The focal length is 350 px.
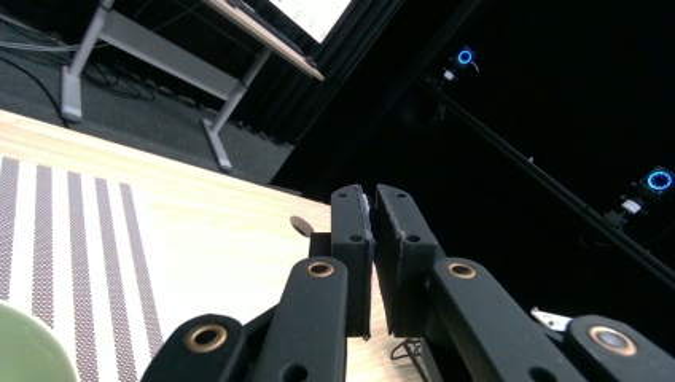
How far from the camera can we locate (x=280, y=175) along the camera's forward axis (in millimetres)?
1754

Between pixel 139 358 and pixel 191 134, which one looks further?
pixel 191 134

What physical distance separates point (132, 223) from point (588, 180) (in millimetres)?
1358

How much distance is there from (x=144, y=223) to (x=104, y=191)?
0.050m

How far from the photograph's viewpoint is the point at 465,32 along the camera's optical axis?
157.6 centimetres

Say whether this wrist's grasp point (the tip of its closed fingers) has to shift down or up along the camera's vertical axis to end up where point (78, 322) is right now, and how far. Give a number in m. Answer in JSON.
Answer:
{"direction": "down", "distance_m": 0.083}

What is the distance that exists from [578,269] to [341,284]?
137.9 cm

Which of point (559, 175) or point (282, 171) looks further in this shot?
point (282, 171)

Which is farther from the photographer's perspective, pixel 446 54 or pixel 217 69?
pixel 217 69

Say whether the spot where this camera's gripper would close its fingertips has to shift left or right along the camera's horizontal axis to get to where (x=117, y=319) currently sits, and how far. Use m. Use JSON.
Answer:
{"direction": "left", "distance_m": 0.173}

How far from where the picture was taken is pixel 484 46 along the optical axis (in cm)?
153.1

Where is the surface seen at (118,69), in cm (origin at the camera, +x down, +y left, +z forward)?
(-72.1, 129.1, 202.2)

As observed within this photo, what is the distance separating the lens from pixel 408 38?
1557mm

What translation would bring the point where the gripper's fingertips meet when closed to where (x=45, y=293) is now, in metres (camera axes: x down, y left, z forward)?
(0.063, 0.210, 0.122)

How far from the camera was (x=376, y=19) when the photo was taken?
247.9cm

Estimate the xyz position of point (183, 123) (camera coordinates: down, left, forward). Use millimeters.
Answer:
(-408, 919, 2062)

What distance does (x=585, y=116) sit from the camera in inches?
48.14

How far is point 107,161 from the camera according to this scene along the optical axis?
1.226ft

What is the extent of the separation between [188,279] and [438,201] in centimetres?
134.8

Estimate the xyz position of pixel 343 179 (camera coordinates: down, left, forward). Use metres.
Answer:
(-0.066, -0.030, 1.843)

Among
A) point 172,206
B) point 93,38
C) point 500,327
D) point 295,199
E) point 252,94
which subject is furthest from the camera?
point 252,94

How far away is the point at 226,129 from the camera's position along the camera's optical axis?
7.936ft

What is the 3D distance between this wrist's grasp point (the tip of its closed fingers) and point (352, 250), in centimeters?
3.6

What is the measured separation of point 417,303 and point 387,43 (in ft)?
5.316

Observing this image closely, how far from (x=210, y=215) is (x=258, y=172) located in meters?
1.840

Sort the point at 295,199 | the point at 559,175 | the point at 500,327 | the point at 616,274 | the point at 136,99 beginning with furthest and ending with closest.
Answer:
the point at 136,99, the point at 559,175, the point at 616,274, the point at 295,199, the point at 500,327

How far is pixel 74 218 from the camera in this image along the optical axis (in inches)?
11.58
